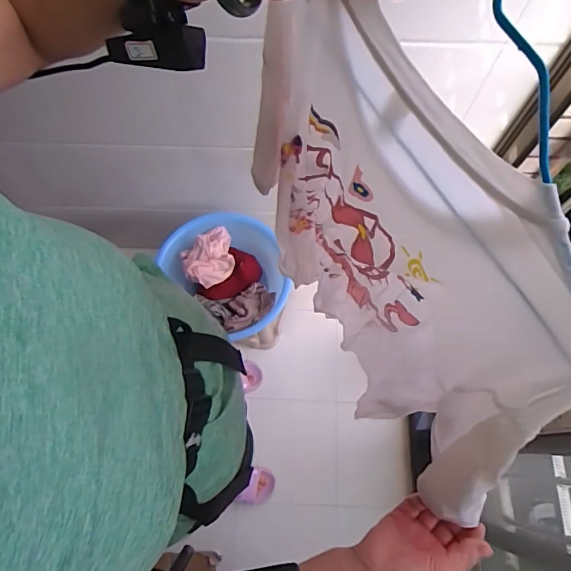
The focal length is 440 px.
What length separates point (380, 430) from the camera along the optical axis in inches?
51.77

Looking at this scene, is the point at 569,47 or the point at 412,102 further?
the point at 569,47

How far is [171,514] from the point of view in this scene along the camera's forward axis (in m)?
0.304

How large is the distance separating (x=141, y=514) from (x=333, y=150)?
13.24 inches

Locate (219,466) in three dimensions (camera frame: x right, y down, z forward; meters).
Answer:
(-0.069, 0.188, 0.454)

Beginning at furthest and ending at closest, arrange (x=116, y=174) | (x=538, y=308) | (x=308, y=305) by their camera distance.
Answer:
(x=308, y=305)
(x=116, y=174)
(x=538, y=308)

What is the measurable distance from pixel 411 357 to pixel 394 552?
0.202 metres

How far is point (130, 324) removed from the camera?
1.013 ft

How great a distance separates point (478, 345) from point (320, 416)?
1.077 m

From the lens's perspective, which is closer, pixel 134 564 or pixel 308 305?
pixel 134 564

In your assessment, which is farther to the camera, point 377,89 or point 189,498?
point 189,498

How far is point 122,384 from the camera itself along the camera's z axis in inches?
11.39

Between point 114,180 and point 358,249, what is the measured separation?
104.4 cm

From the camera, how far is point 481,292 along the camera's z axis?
0.309 m

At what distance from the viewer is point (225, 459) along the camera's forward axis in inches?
18.09

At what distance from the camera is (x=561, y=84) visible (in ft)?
2.684

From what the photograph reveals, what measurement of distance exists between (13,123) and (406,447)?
1.296 m

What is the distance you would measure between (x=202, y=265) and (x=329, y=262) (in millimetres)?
636

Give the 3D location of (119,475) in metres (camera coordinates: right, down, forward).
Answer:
(-0.101, 0.116, 0.267)

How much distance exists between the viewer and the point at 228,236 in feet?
4.055

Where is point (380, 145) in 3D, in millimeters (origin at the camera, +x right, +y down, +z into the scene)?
(71, -105, 330)

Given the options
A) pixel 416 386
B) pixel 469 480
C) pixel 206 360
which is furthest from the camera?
pixel 416 386

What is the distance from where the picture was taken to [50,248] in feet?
0.904
